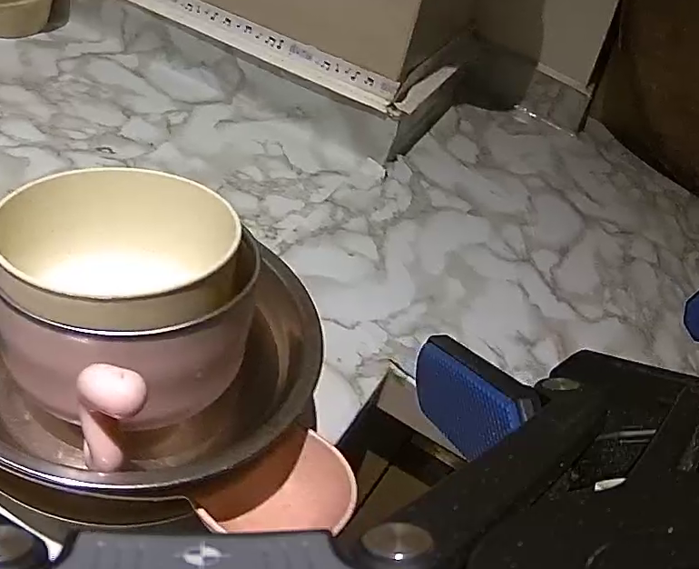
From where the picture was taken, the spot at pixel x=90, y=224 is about 0.322 m away.
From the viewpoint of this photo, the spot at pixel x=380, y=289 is 0.489 m away.
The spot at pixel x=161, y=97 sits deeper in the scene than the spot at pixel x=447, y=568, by 0.536 m.
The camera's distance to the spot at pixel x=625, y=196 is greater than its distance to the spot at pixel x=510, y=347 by 0.209 m.
